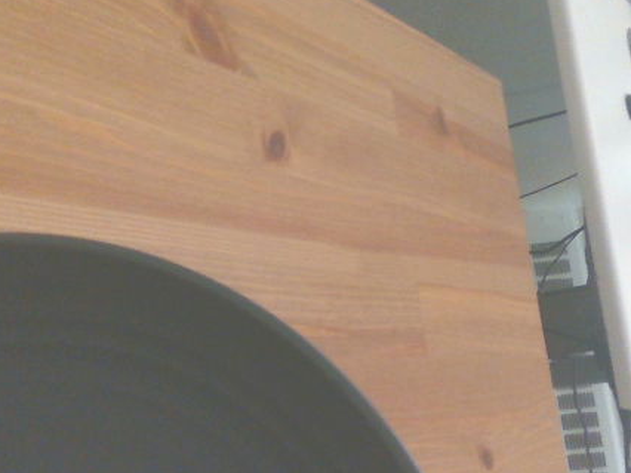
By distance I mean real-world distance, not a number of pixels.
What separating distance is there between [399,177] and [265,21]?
133 millimetres

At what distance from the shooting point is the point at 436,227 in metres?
0.569

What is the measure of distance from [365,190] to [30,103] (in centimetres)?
22.0

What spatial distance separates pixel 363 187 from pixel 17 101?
22.4cm

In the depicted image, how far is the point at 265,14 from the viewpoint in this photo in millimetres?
467

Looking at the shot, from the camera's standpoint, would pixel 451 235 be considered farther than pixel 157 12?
Yes

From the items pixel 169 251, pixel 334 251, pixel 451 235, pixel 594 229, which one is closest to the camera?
pixel 169 251

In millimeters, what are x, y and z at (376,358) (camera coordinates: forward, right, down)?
(482, 33, 66)

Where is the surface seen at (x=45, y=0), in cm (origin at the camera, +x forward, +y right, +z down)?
(35.1, -10.3, -9.0)

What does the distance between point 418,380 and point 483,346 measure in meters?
0.091

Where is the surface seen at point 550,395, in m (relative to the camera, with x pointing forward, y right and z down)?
(0.655, 0.173, 0.117)

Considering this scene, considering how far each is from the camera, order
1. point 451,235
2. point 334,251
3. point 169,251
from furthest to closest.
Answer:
point 451,235
point 334,251
point 169,251

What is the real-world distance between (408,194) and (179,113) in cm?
19.3

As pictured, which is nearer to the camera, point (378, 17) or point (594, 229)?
point (378, 17)

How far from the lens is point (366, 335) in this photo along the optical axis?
0.479 metres

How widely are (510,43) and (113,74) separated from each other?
1.052m

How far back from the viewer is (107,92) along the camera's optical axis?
366 mm

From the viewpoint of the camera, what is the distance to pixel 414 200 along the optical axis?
0.553 metres

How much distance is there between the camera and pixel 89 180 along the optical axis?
34.9 cm

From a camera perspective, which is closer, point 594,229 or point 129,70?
point 129,70

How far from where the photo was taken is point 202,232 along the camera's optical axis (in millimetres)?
394

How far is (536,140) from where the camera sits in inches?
68.28

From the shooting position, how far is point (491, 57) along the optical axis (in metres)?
1.370
